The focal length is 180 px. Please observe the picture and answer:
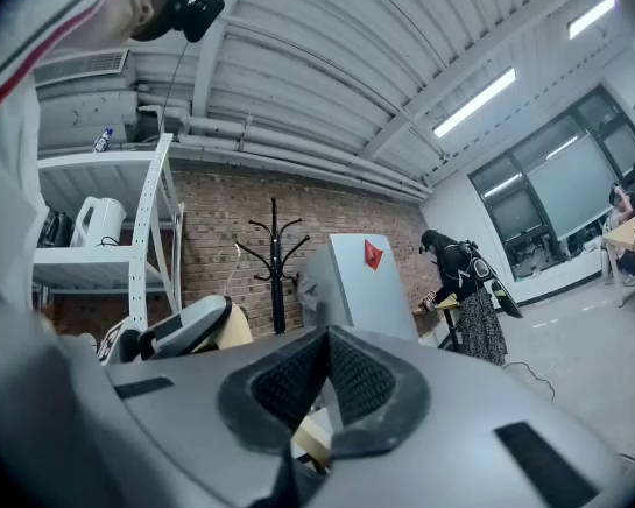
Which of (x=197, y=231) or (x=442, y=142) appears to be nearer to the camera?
(x=197, y=231)

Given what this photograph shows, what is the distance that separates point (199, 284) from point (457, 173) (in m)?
4.119

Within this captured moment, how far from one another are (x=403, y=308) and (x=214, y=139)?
187.8cm

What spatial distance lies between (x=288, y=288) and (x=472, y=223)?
3304mm

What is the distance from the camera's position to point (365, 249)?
103.2cm

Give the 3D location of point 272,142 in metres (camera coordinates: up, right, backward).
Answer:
(1.017, -0.429, -1.427)

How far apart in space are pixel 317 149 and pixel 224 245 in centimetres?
117.9

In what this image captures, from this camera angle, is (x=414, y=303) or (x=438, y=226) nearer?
(x=414, y=303)

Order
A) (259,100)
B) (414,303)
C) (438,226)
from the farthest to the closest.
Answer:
(438,226)
(414,303)
(259,100)

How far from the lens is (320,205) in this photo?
1.869 meters

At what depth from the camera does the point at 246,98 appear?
3.889 feet

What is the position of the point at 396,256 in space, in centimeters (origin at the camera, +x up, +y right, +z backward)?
(-4.8, 107.1, -226.1)

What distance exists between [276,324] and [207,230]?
0.901m

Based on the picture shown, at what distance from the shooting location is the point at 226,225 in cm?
129.2

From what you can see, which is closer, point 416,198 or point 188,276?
point 188,276

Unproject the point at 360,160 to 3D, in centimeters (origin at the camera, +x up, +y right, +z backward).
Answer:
(105.3, 48.0, -178.9)

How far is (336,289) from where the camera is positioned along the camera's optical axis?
932 mm

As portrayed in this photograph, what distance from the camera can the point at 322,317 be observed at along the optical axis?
3.474ft

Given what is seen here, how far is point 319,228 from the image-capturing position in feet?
5.720

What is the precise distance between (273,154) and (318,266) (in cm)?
111.3

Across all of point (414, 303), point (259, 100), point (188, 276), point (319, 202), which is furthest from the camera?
point (414, 303)

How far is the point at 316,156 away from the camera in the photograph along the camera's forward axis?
1708 millimetres

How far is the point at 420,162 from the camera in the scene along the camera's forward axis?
255.5 centimetres
